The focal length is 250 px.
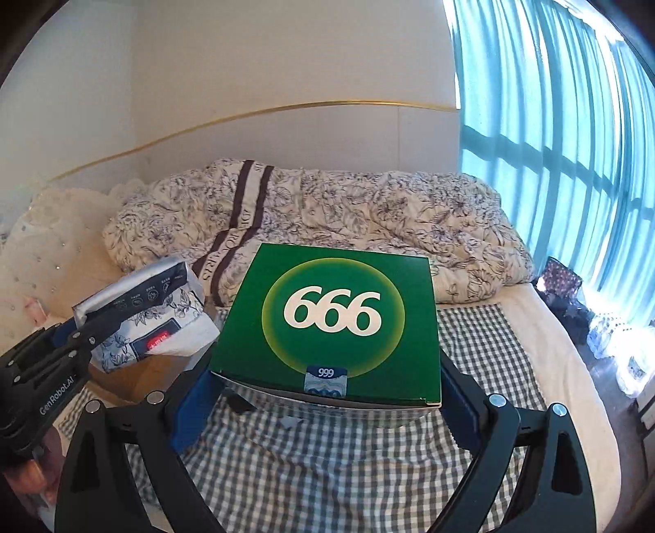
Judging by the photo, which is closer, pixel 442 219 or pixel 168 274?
pixel 168 274

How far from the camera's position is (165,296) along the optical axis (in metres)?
0.184

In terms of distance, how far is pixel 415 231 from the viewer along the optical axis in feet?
2.338

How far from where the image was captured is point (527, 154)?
1.008 m

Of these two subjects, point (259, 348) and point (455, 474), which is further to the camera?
point (455, 474)

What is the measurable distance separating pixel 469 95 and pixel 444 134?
31.8cm

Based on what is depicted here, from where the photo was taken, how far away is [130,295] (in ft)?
0.502

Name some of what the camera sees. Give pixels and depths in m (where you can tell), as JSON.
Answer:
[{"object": "dark bag", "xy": [561, 287]}, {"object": "cloth", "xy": [328, 459], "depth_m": 0.312}, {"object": "green medicine box", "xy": [332, 324], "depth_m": 0.094}]

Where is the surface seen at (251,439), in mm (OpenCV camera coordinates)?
(-126, 273, 343)

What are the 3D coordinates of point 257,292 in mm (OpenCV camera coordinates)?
(-29, 7, 105)

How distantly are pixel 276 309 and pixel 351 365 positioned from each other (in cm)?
3.7

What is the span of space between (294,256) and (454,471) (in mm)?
391

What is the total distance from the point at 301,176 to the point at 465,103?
98.8 cm

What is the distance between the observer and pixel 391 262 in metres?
0.110

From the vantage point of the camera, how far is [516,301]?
0.554m

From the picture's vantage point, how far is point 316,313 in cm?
9.7

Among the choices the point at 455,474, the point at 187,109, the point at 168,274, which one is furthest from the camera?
the point at 187,109

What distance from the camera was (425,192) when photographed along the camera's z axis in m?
0.778
